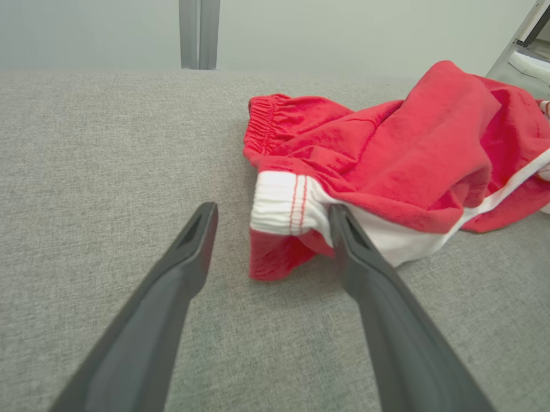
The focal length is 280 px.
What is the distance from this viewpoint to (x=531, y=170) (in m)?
0.194

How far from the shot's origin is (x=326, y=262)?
16.2 cm

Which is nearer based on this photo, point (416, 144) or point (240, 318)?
point (240, 318)

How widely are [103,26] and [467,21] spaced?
0.924 metres

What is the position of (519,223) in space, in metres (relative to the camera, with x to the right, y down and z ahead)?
(0.197, 0.014, 0.226)

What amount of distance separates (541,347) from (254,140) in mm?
212

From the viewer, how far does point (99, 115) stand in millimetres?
212

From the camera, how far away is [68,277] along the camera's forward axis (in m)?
0.129

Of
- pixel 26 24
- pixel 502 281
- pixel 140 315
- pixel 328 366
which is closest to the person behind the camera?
pixel 140 315

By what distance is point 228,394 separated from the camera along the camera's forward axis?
0.378ft

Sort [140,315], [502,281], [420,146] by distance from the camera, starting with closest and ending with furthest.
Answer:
1. [140,315]
2. [420,146]
3. [502,281]

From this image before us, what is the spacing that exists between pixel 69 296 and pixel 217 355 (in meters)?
0.073

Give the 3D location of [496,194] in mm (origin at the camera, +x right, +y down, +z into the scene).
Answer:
(162, -8, 205)

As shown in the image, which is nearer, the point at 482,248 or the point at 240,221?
the point at 240,221

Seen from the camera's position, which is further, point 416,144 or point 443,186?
point 416,144

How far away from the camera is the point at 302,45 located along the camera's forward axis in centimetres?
64.4

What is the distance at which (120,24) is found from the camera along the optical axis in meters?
0.485

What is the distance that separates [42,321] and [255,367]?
3.71 inches

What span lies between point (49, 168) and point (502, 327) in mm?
290

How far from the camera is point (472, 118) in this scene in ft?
0.566

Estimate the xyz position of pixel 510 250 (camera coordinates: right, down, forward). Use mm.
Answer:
(169, 32, 202)

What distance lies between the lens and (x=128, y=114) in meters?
0.219

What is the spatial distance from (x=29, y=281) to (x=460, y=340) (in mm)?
220
